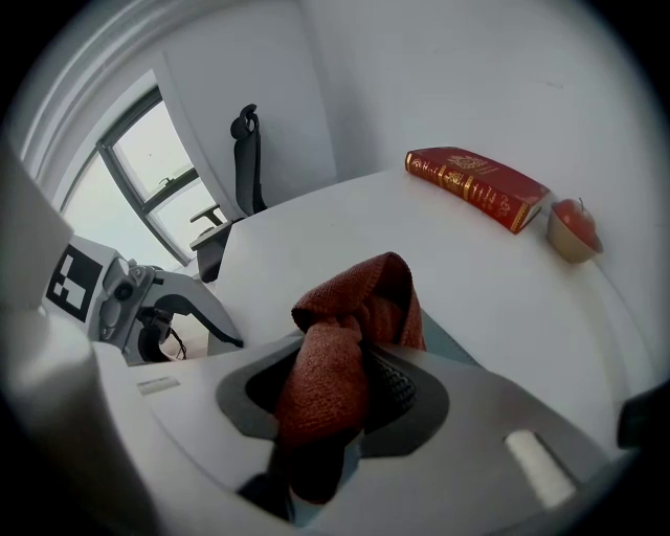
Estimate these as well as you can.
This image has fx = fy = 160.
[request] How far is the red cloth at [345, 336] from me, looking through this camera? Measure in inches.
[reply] 3.5 in
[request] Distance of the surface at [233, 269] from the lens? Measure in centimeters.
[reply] 22.3 cm
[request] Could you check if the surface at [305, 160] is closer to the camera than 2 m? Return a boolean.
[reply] true
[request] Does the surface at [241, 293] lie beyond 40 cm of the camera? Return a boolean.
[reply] false
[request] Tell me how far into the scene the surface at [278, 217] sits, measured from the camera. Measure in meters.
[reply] 0.298 m
